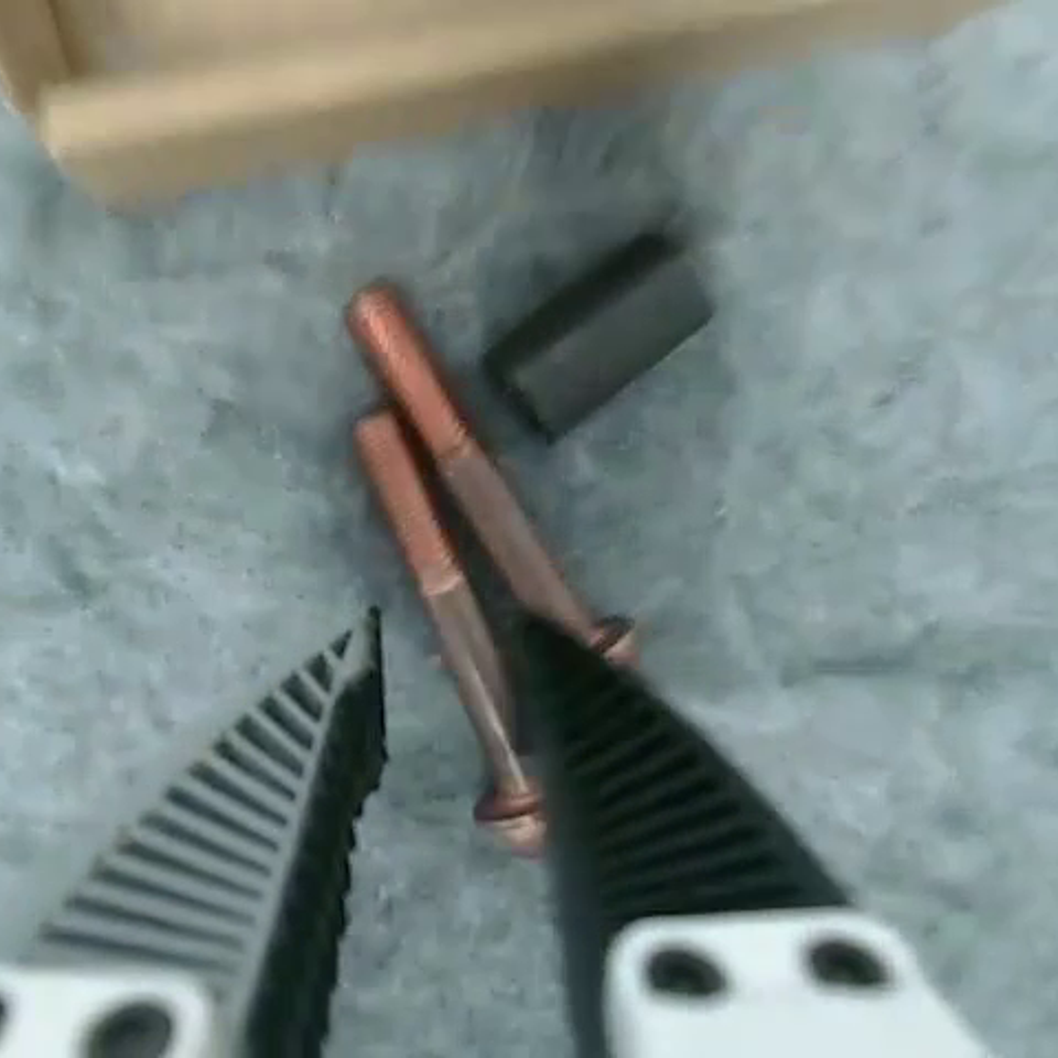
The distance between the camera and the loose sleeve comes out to 0.14 meters.
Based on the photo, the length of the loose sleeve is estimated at 0.03 meters.
